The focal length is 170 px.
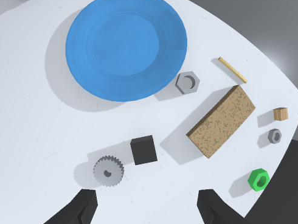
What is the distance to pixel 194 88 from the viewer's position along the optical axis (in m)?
0.252

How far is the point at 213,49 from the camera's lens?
0.267 metres

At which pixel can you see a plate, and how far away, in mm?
[126, 46], 259 mm

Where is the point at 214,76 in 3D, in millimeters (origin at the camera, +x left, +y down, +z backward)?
(-109, -61, -269)

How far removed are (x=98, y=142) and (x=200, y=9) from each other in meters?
0.291

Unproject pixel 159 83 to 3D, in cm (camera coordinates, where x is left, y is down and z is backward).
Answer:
(-1.5, -4.1, -24.8)

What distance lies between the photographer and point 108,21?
0.256 m

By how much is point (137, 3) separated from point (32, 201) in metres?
0.429

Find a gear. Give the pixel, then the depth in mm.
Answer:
(107,175), 256 mm

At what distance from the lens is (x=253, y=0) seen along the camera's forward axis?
86.7 cm

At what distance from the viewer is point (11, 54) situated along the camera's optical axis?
0.839 feet

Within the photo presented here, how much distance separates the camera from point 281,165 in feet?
1.851

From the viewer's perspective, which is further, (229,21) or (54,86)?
(229,21)

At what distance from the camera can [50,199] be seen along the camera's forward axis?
0.269 meters

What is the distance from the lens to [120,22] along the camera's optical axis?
257mm

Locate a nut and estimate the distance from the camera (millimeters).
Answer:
(192, 78), 258 millimeters

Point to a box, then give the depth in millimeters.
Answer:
(221,121), 252 millimeters

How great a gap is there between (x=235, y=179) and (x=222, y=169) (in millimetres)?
39

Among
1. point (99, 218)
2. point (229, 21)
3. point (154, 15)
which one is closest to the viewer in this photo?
point (154, 15)

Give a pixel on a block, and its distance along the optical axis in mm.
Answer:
[143, 150], 237 mm

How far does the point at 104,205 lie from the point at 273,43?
1.267 meters

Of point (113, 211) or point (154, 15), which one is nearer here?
point (154, 15)
